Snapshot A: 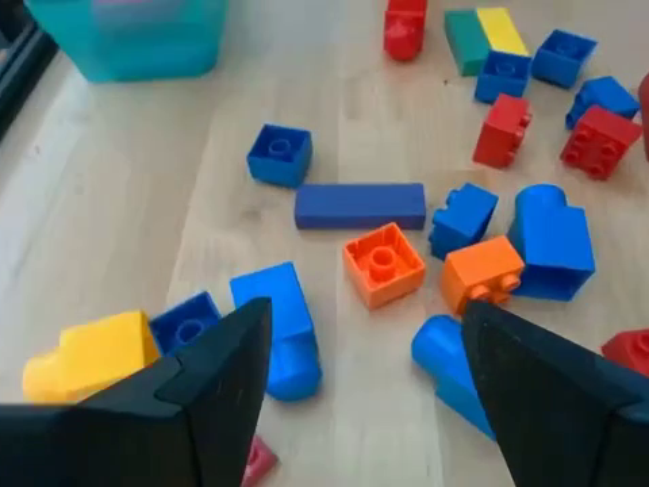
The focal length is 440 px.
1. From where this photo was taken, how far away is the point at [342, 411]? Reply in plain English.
202 millimeters or so.
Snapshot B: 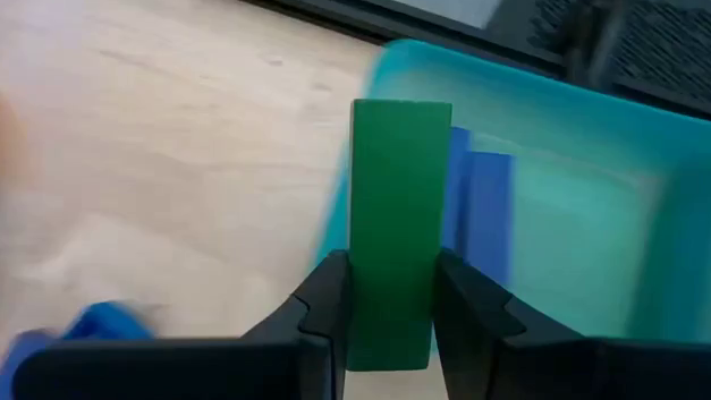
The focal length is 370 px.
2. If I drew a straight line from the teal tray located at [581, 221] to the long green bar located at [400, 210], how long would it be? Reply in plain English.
~175 millimeters
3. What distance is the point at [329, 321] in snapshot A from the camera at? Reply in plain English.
Somewhere near 228 millimeters.
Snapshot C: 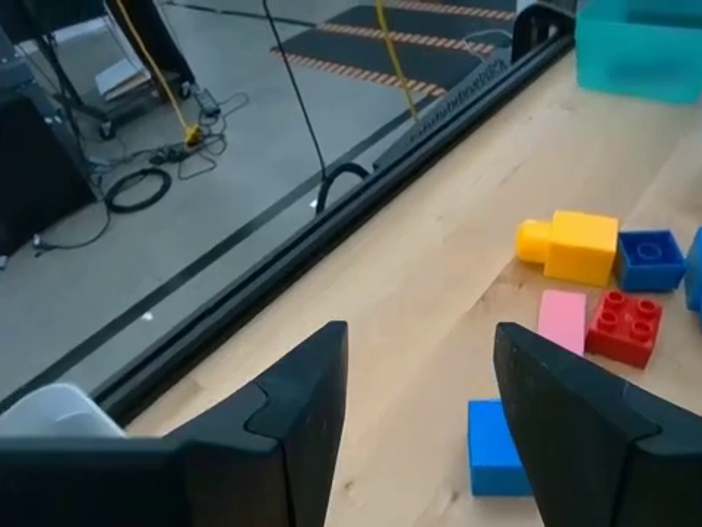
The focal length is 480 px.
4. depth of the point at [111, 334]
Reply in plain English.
The point at [111, 334] sits about 1522 millimeters away.
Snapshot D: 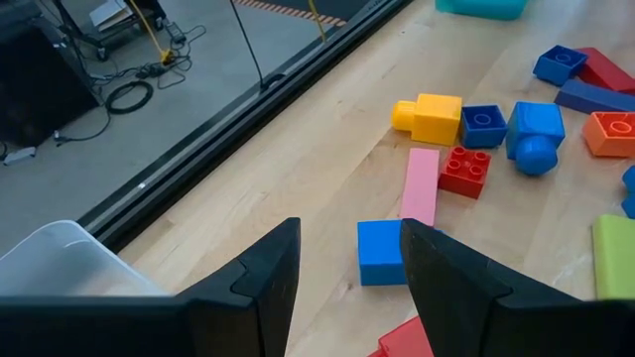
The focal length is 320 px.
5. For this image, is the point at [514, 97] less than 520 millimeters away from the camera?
Yes
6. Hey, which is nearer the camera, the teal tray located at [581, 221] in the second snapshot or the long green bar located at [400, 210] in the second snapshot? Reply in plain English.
It looks like the long green bar is nearer.
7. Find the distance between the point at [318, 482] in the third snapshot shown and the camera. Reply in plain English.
The depth is 80 millimeters.
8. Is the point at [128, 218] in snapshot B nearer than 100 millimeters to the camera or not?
No
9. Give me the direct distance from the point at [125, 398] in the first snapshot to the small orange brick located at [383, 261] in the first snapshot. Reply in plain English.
Somewhere around 178 millimeters.
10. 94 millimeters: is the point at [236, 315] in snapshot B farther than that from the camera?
Yes
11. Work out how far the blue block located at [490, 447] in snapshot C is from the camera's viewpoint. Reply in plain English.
Depth: 195 millimeters.
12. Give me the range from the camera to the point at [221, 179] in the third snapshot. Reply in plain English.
It's 2104 millimeters away.
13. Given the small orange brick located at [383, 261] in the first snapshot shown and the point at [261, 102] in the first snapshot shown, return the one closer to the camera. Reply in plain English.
The small orange brick located at [383, 261] in the first snapshot shown is the nearer one.
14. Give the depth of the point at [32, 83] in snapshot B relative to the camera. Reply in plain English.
The depth is 227 millimeters.
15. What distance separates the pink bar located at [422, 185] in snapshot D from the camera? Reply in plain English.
244 millimeters.
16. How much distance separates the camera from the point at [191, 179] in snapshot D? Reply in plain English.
Roughly 288 millimeters from the viewpoint.
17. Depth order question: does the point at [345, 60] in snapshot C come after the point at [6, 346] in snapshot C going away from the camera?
Yes
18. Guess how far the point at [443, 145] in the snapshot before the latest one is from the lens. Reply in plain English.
I'd estimate 417 millimeters.
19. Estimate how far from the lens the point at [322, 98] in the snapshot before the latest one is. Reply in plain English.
Maybe 2533 millimeters.
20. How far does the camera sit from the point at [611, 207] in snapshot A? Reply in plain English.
Approximately 256 millimeters.
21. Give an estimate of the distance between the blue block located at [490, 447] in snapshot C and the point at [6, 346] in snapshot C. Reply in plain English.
Roughly 1824 millimeters.
